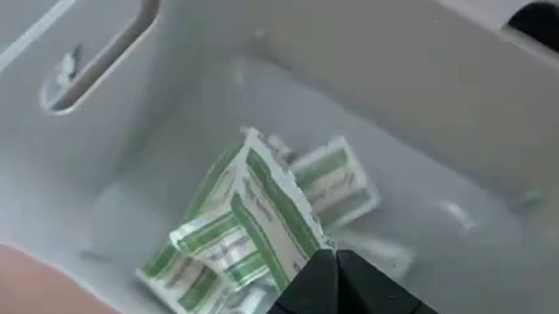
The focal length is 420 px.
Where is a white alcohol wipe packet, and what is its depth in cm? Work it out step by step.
Pixel: (336, 185)
Opposite edges: (315, 149), (355, 218)
Apparent span = √((355 - 315)² + (218 - 149)²) = 80 px
Actual span ≈ 3.6 cm
Distance from the camera = focal length · actual span / apparent span = 420 · 3.6 / 80 = 18.9 cm
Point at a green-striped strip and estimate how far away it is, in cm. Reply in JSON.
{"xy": [246, 219], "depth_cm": 17.3}
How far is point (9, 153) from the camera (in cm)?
13.0
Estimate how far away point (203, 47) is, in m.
0.197
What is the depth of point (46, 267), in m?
0.178
